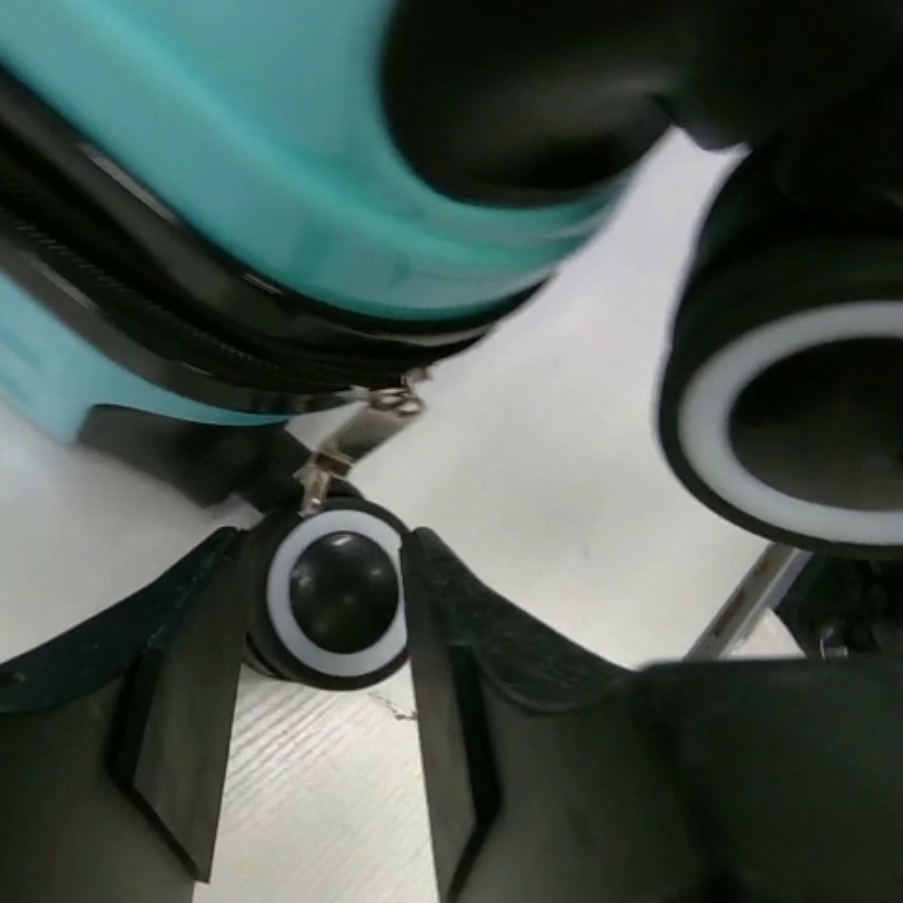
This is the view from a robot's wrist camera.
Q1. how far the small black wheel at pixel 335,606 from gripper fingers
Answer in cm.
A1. Approximately 4.7 cm.

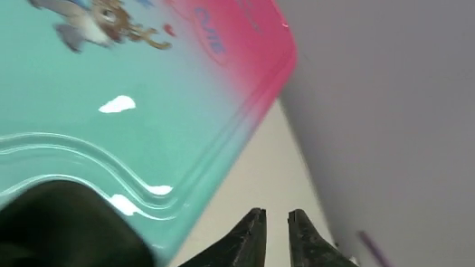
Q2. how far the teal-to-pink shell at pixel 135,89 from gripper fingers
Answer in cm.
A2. Approximately 11.8 cm.

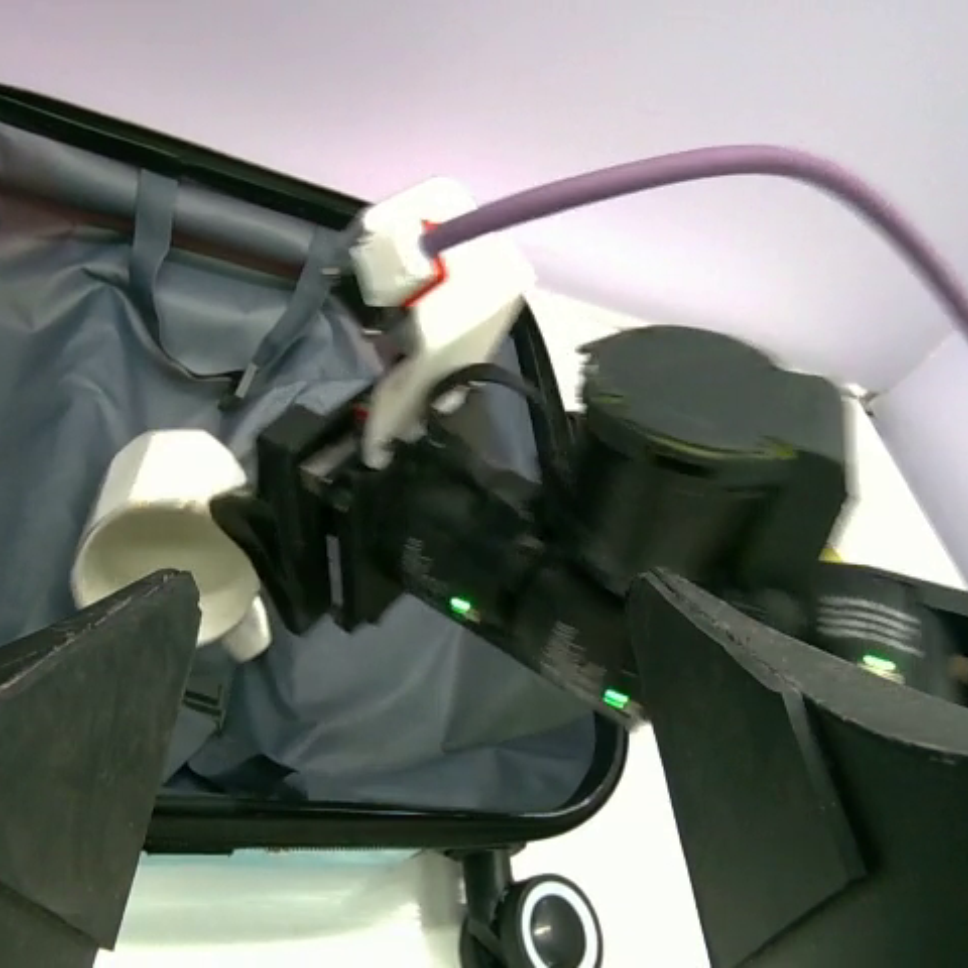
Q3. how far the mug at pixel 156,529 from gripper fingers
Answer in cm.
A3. Approximately 26.9 cm.

